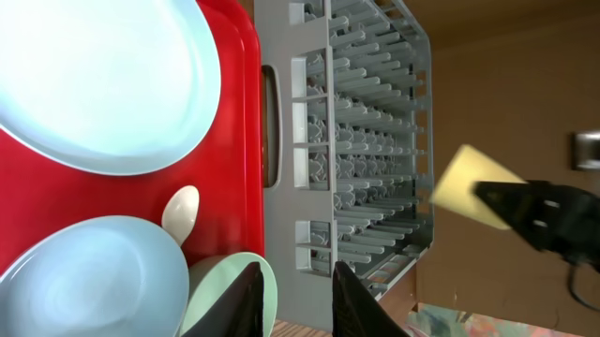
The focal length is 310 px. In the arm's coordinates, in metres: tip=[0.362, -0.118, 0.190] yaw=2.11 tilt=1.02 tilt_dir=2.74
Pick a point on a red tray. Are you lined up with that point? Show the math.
Red tray: at (54, 196)
Going straight down, the gripper lands at: (85, 228)
Offset right in the image ≈ -0.013 m
Offset up in the image ≈ 0.022 m
Image right, in the arm's axes = (cos(yaw), sin(yaw)) = (cos(2.11), sin(2.11)) = (-0.513, 0.858)
Image up, in the arm's axes = (-sin(yaw), cos(yaw)) = (-0.858, -0.513)
Move = offset right × image right + offset up × image up = -0.013 × (-0.513, 0.858) + 0.022 × (-0.858, -0.513) = (-0.012, -0.022) m
Goal = tip + move = (0.362, -0.118) + (-0.012, -0.022) = (0.350, -0.140) m
Length of the move = √((-0.012)² + (-0.022)²) = 0.025 m
Lined up (within 0.02 m)? 0.025 ≥ 0.02, so no
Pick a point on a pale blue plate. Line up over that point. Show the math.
Pale blue plate: at (97, 285)
Going straight down, the gripper lands at: (85, 228)
Offset right in the image ≈ 0.017 m
Offset up in the image ≈ -0.045 m
Image right, in the arm's axes = (cos(yaw), sin(yaw)) = (cos(2.11), sin(2.11)) = (-0.513, 0.858)
Image up, in the arm's axes = (-sin(yaw), cos(yaw)) = (-0.858, -0.513)
Move = offset right × image right + offset up × image up = 0.017 × (-0.513, 0.858) + (-0.045) × (-0.858, -0.513) = (0.030, 0.038) m
Goal = tip + move = (0.362, -0.118) + (0.030, 0.038) = (0.392, -0.080) m
Length of the move = √(0.030² + 0.038²) = 0.048 m
Lined up before moving (within 0.02 m)? 0.048 ≥ 0.02, so no
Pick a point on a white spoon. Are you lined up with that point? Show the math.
White spoon: at (180, 213)
Going straight down, the gripper lands at: (85, 228)
Offset right in the image ≈ 0.080 m
Offset up in the image ≈ 0.006 m
Image right, in the arm's axes = (cos(yaw), sin(yaw)) = (cos(2.11), sin(2.11)) = (-0.513, 0.858)
Image up, in the arm's axes = (-sin(yaw), cos(yaw)) = (-0.858, -0.513)
Move = offset right × image right + offset up × image up = 0.080 × (-0.513, 0.858) + 0.006 × (-0.858, -0.513) = (-0.046, 0.066) m
Goal = tip + move = (0.362, -0.118) + (-0.046, 0.066) = (0.316, -0.052) m
Length of the move = √((-0.046)² + 0.066²) = 0.080 m
Lined up (within 0.02 m)? 0.080 ≥ 0.02, so no
